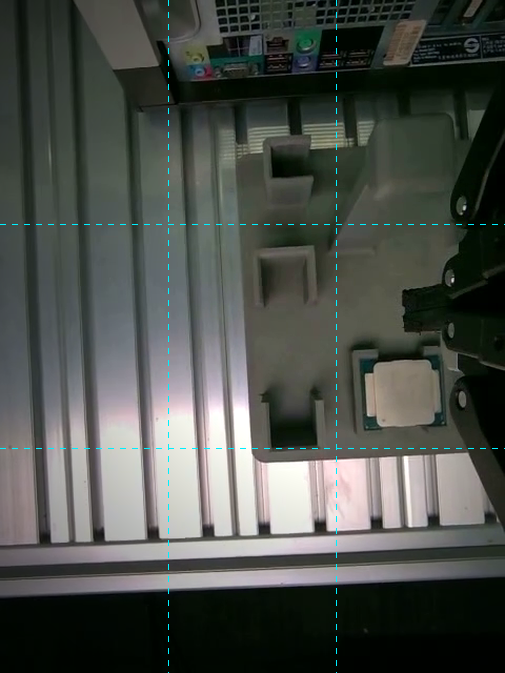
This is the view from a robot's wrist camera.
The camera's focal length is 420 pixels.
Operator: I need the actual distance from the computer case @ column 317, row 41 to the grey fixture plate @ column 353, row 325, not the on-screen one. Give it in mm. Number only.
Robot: 180
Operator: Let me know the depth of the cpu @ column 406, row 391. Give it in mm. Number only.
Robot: 272
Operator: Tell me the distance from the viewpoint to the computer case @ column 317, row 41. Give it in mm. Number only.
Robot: 254
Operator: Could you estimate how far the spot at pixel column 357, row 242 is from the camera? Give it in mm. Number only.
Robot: 267
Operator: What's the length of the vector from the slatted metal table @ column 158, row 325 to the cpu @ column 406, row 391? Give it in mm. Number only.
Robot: 177
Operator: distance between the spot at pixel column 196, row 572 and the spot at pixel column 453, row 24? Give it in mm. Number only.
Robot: 410
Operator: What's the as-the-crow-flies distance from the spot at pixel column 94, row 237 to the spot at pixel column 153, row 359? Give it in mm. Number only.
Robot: 98
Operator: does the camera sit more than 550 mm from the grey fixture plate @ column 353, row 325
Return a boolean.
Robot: False
